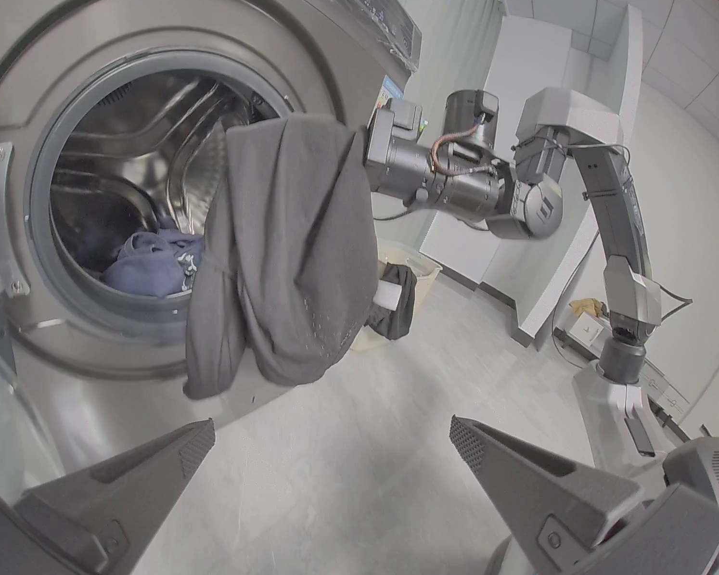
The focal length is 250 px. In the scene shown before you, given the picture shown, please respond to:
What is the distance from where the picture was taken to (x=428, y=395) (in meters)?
0.84

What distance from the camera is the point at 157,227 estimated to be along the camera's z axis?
405 mm

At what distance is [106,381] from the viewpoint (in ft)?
0.64

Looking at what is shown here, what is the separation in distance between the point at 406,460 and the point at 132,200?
0.86m

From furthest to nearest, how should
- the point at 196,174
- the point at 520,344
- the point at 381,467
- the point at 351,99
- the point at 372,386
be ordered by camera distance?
the point at 520,344
the point at 372,386
the point at 381,467
the point at 196,174
the point at 351,99

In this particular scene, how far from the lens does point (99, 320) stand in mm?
176

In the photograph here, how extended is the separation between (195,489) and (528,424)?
119.1 cm

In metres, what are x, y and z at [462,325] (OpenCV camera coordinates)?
(0.665, 0.235, 1.550)

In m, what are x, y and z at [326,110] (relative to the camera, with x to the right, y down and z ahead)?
(-0.038, -0.232, 0.284)

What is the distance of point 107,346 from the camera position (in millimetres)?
188

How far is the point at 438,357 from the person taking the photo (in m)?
1.10

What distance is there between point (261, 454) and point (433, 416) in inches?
21.67

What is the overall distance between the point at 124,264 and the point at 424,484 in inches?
31.00

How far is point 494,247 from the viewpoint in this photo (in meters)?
2.30

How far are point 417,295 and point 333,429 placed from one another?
595 mm

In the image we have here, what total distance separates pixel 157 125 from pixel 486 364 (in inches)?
60.18

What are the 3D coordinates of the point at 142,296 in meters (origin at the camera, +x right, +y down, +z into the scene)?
(-0.301, 0.010, 0.271)

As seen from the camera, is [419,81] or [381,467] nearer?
[381,467]

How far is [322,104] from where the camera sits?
275mm

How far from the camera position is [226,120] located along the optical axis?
425mm

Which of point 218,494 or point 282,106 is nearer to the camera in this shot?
point 282,106

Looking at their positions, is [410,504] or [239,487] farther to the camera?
[410,504]

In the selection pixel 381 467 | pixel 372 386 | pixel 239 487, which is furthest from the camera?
pixel 372 386
